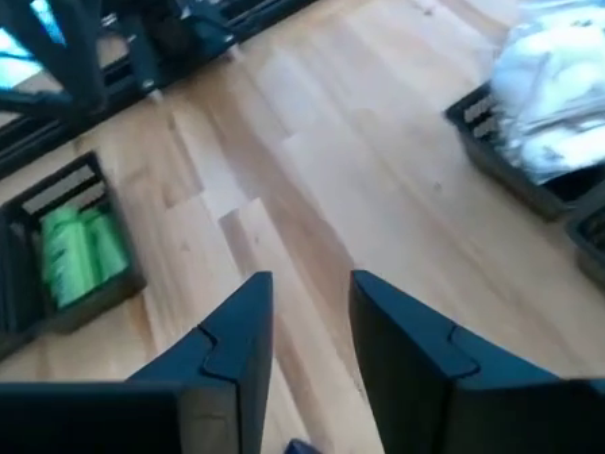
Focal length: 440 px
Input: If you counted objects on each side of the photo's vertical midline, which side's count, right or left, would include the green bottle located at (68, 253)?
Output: left
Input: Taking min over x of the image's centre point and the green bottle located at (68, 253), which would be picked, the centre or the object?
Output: the object
